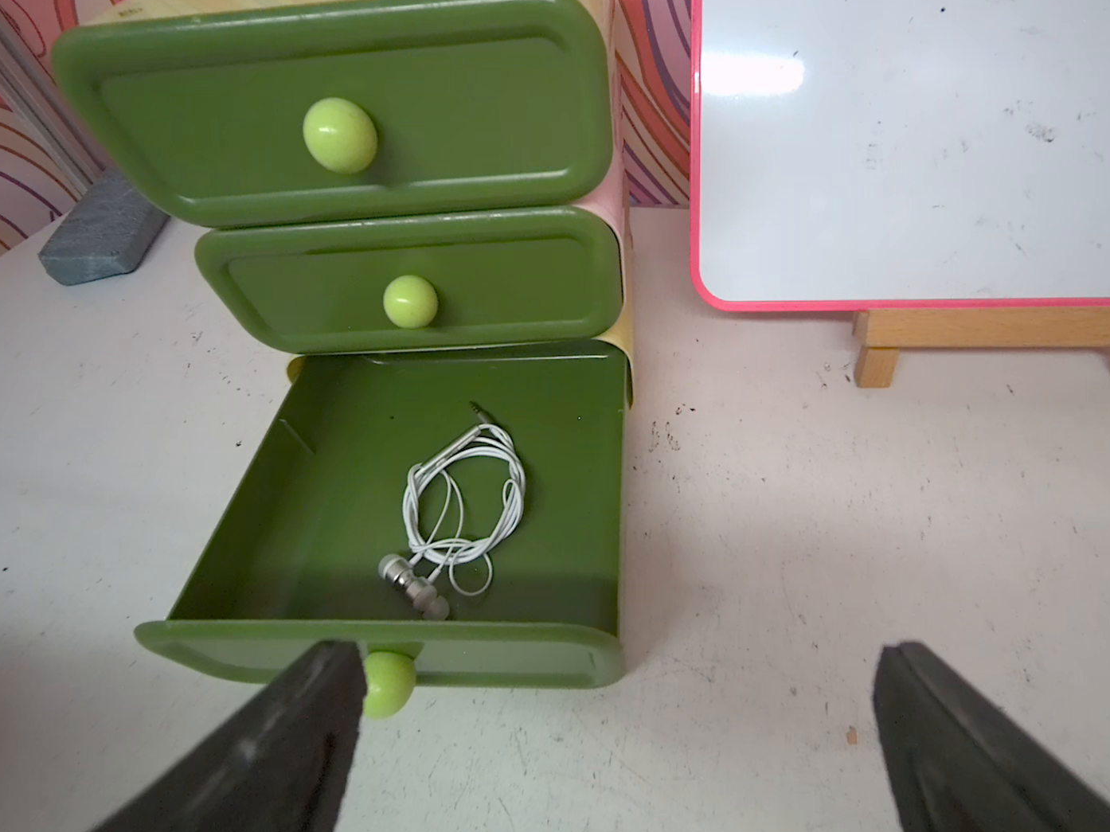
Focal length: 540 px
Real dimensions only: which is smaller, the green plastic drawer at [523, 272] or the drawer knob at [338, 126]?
The drawer knob.

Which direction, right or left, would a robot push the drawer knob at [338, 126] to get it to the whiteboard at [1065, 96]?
Right.

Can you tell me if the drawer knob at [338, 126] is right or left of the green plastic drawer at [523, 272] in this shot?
Left.

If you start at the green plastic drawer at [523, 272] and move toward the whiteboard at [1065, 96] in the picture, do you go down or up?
Up.

